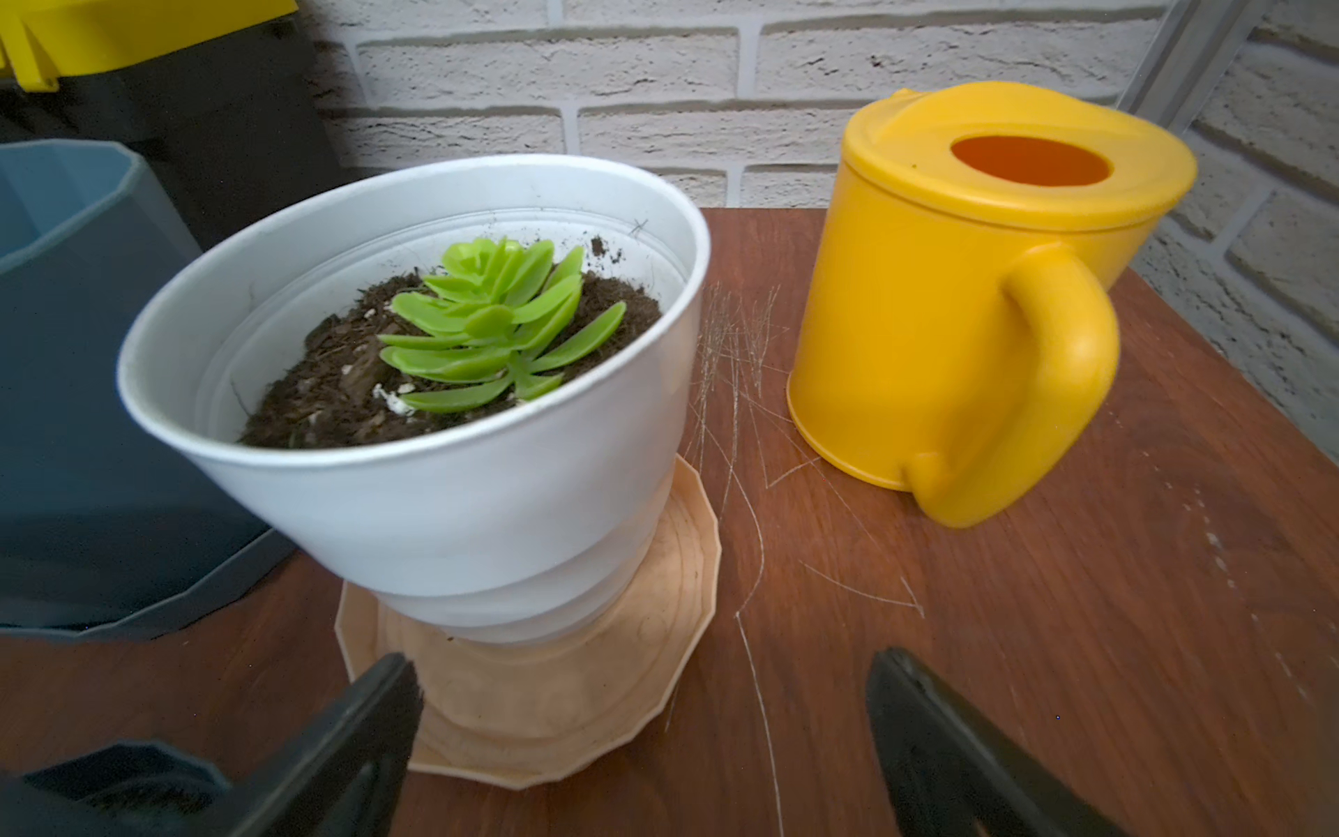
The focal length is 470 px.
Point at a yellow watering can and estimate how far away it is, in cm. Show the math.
Location: (1006, 190)
Opposite edges: (823, 233), (1117, 352)
Size in pixels = √((1117 − 823)² + (352 − 233)²) = 317 px
Physical size ≈ 9.2 cm
Depth = focal length × physical size / size in pixels = 470 × 9.2 / 317 = 13.6 cm
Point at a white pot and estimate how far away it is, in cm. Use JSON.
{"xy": [490, 521], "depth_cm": 8.6}
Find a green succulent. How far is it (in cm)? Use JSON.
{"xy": [481, 309], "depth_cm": 11.3}
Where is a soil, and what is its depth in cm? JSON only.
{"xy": [323, 408], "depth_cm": 11.8}
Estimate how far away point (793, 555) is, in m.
0.19
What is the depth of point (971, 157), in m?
0.15
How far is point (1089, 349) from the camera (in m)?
0.11
